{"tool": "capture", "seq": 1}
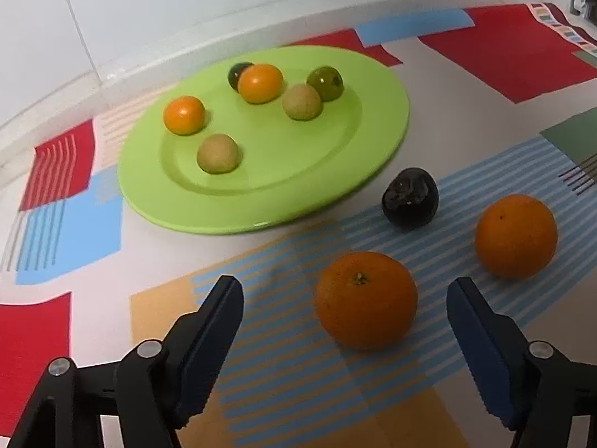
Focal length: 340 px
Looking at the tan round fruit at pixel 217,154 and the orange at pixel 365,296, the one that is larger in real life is the orange.
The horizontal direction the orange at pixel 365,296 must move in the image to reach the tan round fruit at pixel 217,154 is left.
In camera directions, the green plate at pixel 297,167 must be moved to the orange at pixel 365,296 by 4 centimeters to the right, 5 centimeters down and 9 centimeters back.
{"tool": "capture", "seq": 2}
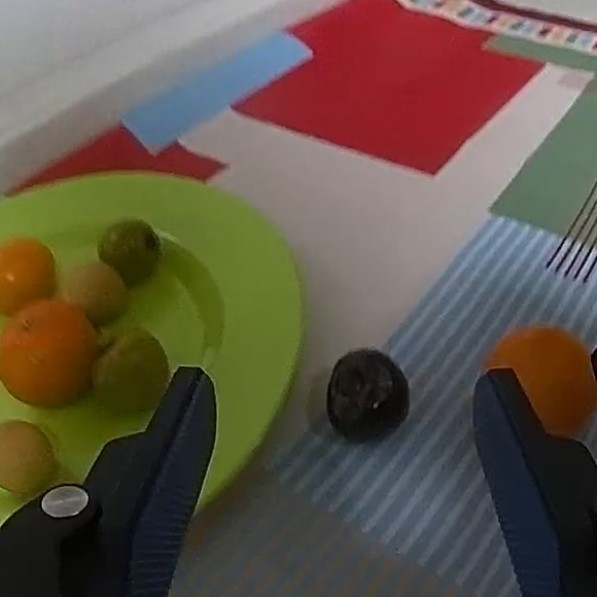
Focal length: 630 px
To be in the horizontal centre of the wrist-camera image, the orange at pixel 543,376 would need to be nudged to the left.
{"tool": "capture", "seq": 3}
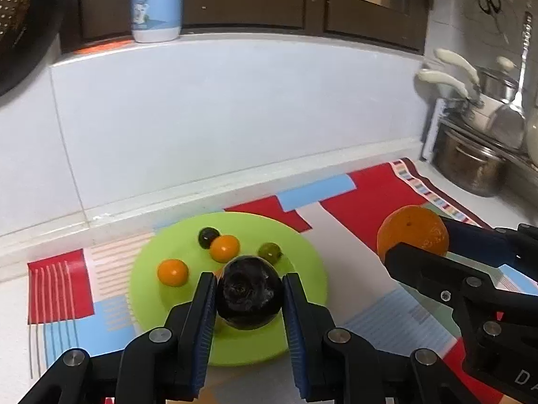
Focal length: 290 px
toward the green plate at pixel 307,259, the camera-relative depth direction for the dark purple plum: farther
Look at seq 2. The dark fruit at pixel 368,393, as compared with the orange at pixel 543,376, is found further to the left in the image.
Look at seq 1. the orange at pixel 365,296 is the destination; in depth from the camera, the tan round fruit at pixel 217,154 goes closer
